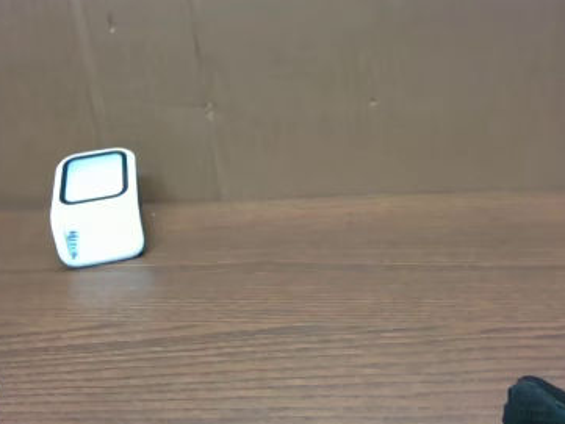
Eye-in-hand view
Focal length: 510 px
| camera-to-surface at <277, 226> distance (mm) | 577 |
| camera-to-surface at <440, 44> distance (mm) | 549 |
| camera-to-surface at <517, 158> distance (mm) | 591 |
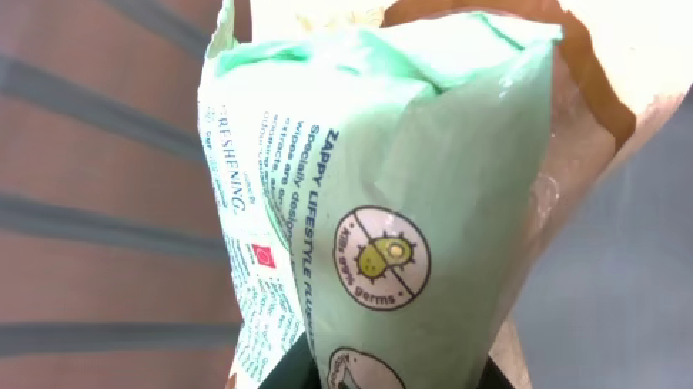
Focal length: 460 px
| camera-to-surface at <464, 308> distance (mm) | 63 |
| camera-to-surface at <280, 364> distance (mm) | 77 |
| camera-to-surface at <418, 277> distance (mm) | 62 |
